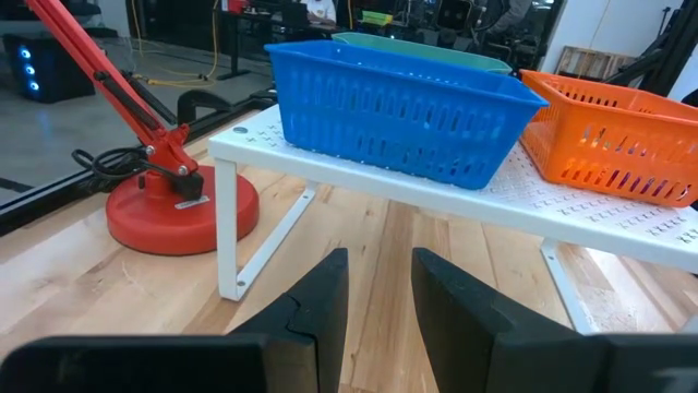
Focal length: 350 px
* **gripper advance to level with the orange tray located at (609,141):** 12cm
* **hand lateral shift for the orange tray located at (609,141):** Right 15cm
